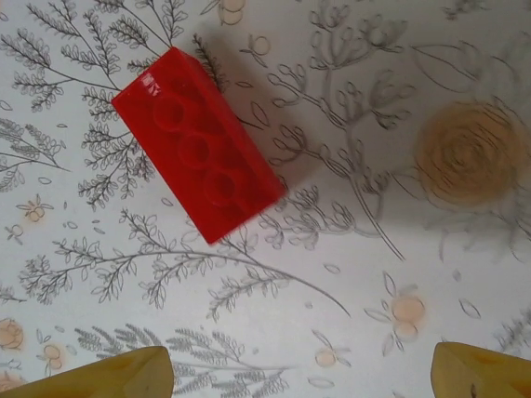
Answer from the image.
Only counting the approach direction, the red lego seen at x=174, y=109 is forward of the fingertip plane by 6.3 cm.
To center on the red lego, the arm must translate left.
The up/down offset of the red lego from the tool axis, in the gripper's frame, is 5.4 cm up.
